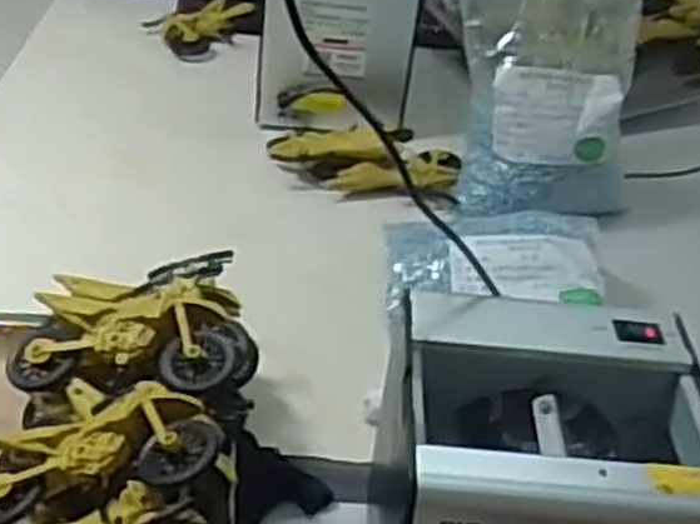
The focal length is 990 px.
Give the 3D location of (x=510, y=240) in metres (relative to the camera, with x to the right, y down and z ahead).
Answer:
(0.107, -0.014, 0.661)

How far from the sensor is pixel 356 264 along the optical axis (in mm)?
690

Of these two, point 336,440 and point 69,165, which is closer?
point 336,440

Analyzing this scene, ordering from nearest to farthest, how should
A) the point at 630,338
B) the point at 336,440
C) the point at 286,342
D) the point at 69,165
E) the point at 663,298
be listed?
the point at 630,338
the point at 336,440
the point at 286,342
the point at 69,165
the point at 663,298

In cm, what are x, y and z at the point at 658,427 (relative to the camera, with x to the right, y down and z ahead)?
(13.5, 7.2, 43.4)

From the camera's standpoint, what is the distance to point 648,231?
2.729 ft

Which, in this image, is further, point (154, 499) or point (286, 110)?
point (286, 110)

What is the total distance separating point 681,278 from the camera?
80.8cm

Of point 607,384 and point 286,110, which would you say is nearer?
point 607,384

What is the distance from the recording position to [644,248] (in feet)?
2.73

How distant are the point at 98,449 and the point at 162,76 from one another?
0.54 meters

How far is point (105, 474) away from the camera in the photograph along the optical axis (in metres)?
0.44

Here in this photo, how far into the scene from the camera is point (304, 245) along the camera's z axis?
0.70 m

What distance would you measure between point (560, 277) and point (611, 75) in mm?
198

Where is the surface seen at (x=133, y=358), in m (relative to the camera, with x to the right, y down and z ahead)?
(-0.109, 0.048, 0.495)

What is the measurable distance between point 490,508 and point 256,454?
0.659 feet

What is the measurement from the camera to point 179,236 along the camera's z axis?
0.68 metres

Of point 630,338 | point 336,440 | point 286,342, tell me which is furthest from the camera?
point 286,342

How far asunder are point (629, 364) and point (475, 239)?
248 millimetres

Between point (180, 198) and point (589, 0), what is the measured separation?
0.34 metres

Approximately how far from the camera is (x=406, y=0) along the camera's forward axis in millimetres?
779

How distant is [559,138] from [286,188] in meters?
0.21

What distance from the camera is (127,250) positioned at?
657mm
